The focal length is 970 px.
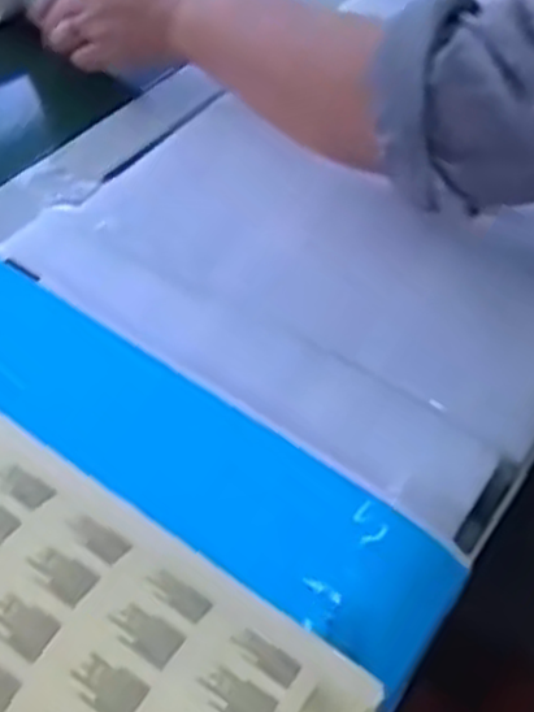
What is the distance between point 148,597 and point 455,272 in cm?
28.6

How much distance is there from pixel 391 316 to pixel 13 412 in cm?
20.8

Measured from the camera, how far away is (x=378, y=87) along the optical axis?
20.22 inches

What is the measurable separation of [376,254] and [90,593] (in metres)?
0.277

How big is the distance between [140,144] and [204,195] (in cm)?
8.6

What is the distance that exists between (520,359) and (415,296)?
0.207ft

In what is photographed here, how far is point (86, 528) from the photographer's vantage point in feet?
1.246

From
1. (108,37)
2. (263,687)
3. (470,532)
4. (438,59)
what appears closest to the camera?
(263,687)

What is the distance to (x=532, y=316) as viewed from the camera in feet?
1.805

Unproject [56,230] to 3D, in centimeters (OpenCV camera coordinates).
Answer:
(-12.2, -7.3, 55.1)

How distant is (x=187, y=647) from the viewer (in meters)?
0.352

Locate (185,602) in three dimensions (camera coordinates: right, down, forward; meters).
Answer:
(-0.031, 0.090, 0.368)

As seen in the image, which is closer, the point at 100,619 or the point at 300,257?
the point at 100,619

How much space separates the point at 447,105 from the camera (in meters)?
0.508

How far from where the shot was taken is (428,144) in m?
0.522

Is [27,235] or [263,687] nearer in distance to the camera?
[263,687]

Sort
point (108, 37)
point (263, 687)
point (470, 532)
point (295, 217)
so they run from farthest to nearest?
1. point (108, 37)
2. point (295, 217)
3. point (470, 532)
4. point (263, 687)

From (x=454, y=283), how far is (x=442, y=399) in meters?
0.078

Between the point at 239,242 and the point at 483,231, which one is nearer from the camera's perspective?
the point at 239,242

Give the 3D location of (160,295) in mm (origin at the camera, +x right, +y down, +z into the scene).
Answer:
(-58, -33, 526)

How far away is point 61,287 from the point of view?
52.7cm

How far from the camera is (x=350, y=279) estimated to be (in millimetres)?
543

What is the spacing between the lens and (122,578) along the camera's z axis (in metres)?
0.365
